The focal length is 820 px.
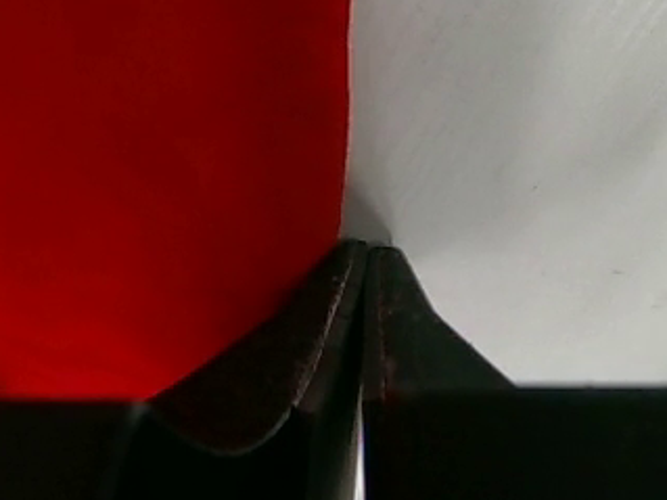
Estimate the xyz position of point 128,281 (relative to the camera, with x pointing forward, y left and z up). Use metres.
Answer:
(0.146, 0.035, -0.005)

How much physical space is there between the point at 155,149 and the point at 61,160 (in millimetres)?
14

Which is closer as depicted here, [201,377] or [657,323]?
[201,377]

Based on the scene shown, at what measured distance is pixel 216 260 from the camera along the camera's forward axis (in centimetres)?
14.3

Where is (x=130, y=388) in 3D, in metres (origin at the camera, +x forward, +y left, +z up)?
(0.168, 0.040, -0.027)

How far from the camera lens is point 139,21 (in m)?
0.108

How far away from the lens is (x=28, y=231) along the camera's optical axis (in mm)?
134

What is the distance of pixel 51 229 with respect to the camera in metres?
0.134

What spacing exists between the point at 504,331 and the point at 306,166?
71 millimetres

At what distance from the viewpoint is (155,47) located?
0.363ft

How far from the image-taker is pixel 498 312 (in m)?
0.172

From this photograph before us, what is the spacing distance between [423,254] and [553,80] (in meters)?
0.043

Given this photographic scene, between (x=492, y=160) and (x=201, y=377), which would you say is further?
(x=492, y=160)

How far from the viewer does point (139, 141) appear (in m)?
0.123

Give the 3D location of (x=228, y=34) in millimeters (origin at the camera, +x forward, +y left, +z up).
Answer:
(110, 14, 29)

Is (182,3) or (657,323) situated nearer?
(182,3)

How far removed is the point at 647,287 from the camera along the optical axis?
0.571 ft

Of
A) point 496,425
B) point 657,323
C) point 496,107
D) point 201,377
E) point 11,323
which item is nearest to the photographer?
point 496,425

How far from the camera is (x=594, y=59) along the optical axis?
0.124 metres

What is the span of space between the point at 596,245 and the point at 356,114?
63 mm

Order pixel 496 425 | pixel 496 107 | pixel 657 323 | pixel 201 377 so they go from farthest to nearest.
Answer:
pixel 657 323
pixel 496 107
pixel 201 377
pixel 496 425

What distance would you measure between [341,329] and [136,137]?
0.044 m

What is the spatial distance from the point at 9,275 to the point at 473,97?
0.082 m
